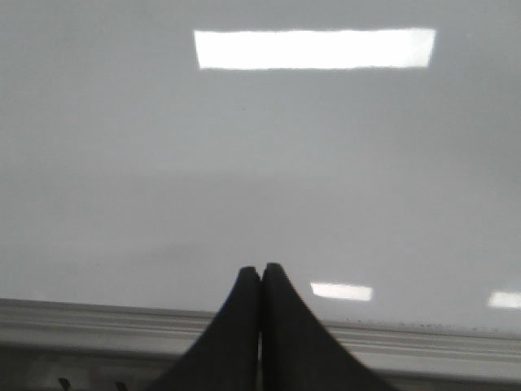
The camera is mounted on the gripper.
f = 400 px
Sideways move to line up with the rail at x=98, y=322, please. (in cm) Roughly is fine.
left by 7

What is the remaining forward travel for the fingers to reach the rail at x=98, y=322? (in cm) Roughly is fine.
5

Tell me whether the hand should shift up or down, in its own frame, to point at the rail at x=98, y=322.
down

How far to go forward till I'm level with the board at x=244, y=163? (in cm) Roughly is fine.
8

